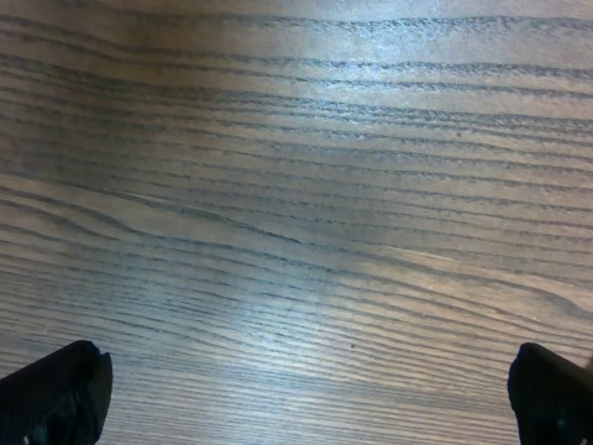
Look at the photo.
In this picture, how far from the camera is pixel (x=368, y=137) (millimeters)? About 147 mm from the camera.
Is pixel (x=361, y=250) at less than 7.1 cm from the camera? No
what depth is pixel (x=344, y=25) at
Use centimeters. The camera is 13.1 cm from pixel (x=344, y=25).
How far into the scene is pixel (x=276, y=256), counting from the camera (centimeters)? Close to 16.3 cm.
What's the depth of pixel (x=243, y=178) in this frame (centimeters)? Its depth is about 14.9 cm.
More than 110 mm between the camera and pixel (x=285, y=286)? Yes
